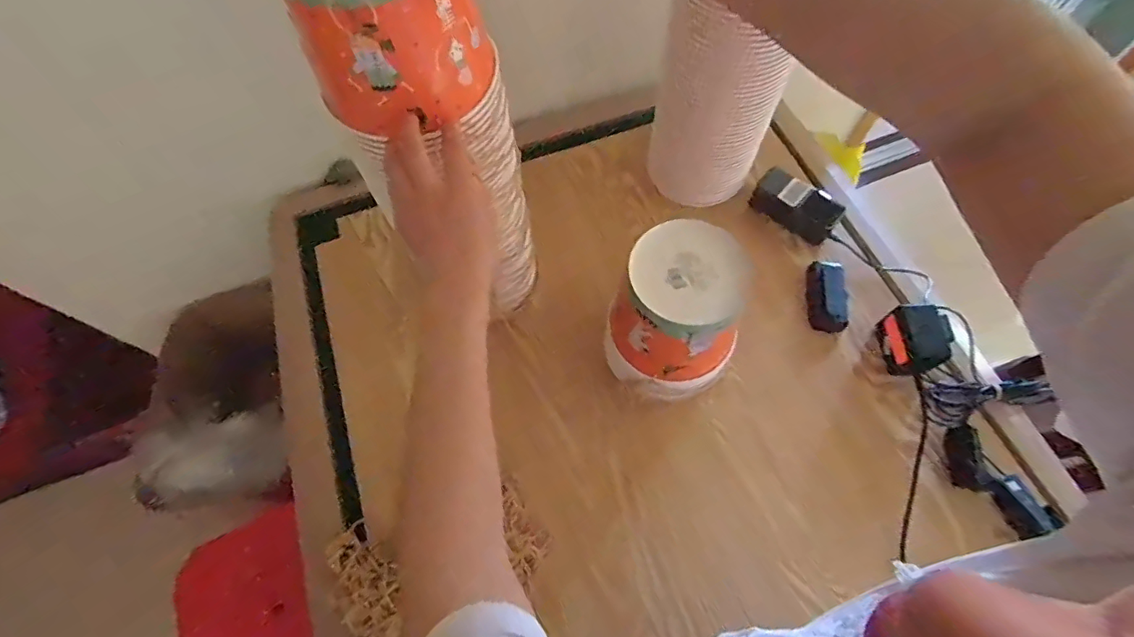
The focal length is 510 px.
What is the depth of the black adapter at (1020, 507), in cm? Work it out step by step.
Edge pixels: (995, 477), (1045, 535)
Real span ≈ 9.0 cm
Span in the image = sqrt((1045 - 995)^2 + (535 - 477)^2) = 77 px
Depth = focal length * real span / span in the image = 510 * 9.0 / 77 = 59.6 cm
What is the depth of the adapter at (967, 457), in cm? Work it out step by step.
Edge pixels: (957, 426), (975, 491)
Real span ≈ 8.4 cm
Span in the image = sqrt((975 - 957)^2 + (491 - 426)^2) = 67 px
Depth = focal length * real span / span in the image = 510 * 8.4 / 67 = 63.9 cm
